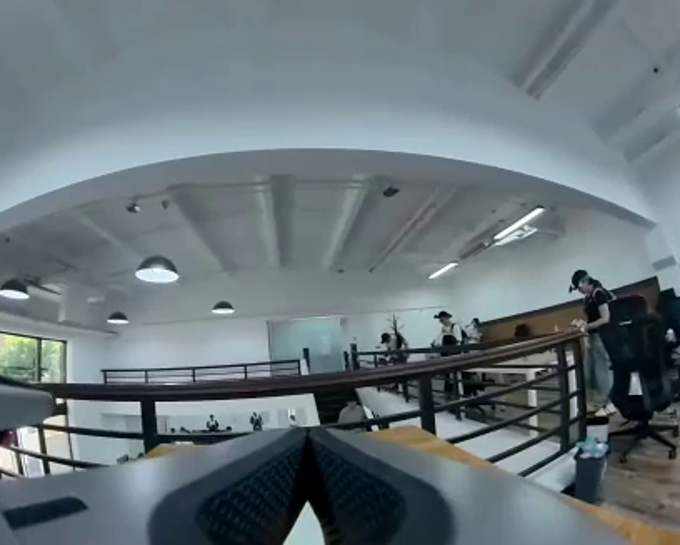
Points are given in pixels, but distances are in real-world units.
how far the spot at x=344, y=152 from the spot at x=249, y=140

around 0.52 m

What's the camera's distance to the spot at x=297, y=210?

around 4.64 m

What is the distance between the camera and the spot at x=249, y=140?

around 1.25 m

